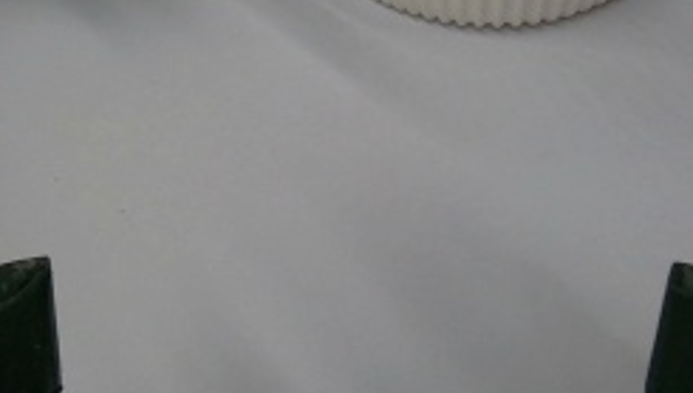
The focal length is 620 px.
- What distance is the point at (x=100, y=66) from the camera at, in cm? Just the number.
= 26.7
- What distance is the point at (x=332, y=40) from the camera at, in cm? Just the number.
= 26.3
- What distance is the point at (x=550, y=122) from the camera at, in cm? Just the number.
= 21.5
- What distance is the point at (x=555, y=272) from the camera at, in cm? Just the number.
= 17.3
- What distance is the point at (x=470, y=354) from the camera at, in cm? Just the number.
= 15.7
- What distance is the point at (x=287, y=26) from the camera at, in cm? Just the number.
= 27.5
